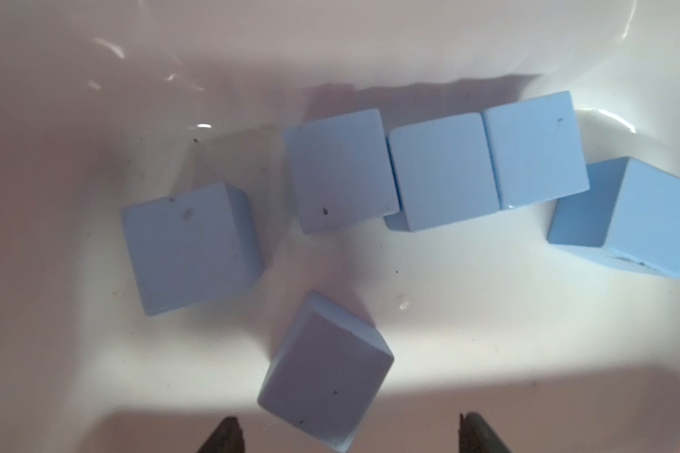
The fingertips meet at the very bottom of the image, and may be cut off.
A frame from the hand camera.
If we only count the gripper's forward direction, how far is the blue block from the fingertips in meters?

0.016

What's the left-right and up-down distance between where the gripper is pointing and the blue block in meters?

left by 0.008, up by 0.003

